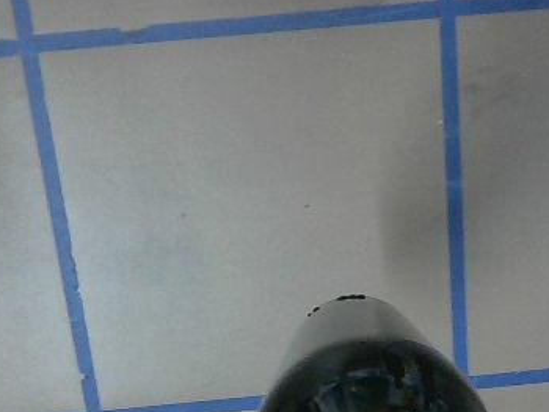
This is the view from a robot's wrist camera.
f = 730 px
Seen from the camera, the surface at 130,39 lies at a depth of 443 mm.
From the viewpoint of this photo, the surface at 298,196 is 457 mm away.
The distance between the lens and the surface at 383,168 is 451 mm.
Looking through the camera, the surface at 328,180 is about 454 mm away.
The direct distance between the surface at 383,168 and the surface at 298,196 works out to 55 mm.
The surface at 184,271 appears at a camera distance of 468 mm.
